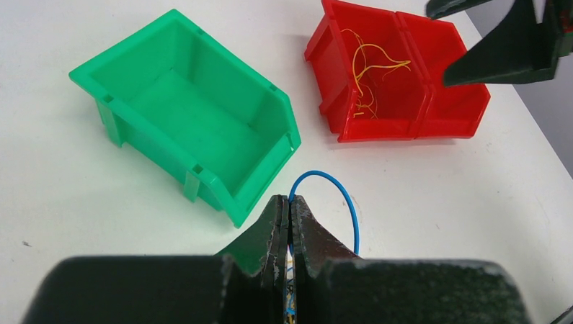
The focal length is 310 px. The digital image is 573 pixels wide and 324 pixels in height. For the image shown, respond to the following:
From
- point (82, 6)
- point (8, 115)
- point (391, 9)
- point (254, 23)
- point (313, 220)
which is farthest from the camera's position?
point (391, 9)

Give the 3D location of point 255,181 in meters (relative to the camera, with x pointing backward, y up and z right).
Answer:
(-0.302, -0.019, -0.030)

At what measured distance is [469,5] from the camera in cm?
20.8

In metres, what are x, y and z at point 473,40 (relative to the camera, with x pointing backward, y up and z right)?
(-0.655, 0.260, 0.401)

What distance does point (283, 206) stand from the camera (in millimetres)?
125

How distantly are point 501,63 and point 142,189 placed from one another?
0.348m

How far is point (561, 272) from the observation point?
0.454 meters

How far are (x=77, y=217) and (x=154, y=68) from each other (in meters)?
0.161

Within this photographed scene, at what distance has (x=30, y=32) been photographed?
0.329 meters

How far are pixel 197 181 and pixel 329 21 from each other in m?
0.257

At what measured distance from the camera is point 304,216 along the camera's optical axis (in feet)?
0.364

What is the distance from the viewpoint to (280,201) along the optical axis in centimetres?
12.9

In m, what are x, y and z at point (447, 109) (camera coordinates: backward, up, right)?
(-0.499, 0.085, 0.262)

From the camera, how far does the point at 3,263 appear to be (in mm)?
246

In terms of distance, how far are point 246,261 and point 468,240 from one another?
1.443ft

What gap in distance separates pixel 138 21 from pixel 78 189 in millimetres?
219

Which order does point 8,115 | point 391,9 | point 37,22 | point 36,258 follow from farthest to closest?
point 391,9 → point 37,22 → point 8,115 → point 36,258

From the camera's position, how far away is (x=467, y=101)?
1.545 feet

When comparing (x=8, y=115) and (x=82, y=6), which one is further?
(x=82, y=6)

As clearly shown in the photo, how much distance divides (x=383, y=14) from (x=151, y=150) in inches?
13.88

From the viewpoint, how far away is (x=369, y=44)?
1.530ft

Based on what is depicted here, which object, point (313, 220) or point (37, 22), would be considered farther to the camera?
point (37, 22)

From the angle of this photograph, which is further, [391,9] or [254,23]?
[391,9]
